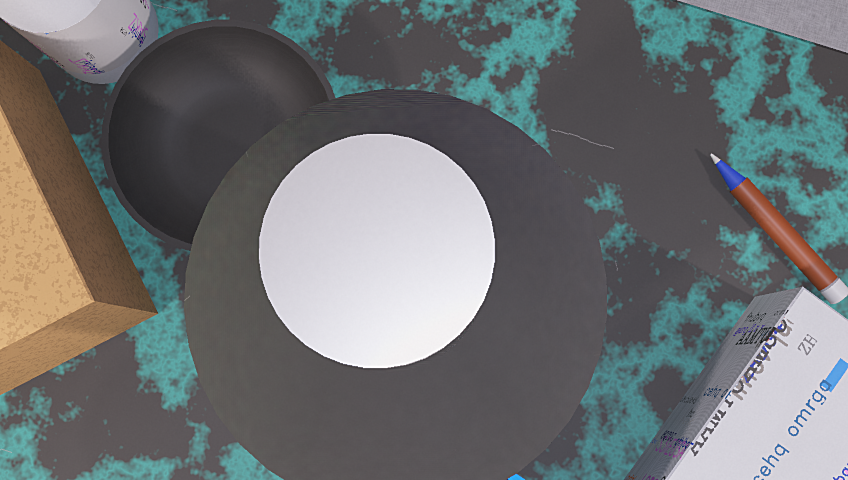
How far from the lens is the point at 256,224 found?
0.17m

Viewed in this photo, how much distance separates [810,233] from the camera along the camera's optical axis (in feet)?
1.43

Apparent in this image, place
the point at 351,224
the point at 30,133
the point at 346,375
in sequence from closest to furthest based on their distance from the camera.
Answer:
the point at 351,224 < the point at 346,375 < the point at 30,133

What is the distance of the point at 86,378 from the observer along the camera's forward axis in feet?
1.41

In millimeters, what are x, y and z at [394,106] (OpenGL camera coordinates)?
(-6, 26, -190)

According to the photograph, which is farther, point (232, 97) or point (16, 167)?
point (232, 97)

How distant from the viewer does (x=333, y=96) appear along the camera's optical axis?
41.5cm

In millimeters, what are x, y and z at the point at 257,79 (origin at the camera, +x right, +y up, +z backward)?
(-76, 73, -439)

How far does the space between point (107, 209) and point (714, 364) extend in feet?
0.91

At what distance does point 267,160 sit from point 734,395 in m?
0.25

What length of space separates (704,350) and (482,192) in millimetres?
300

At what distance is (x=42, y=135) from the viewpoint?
1.290ft

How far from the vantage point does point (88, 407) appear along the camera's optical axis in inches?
16.81

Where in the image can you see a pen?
(783, 234)

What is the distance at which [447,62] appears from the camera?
0.45m

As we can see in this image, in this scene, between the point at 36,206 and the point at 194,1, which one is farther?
the point at 194,1

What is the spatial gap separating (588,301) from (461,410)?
0.04 meters

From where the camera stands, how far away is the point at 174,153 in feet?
1.44
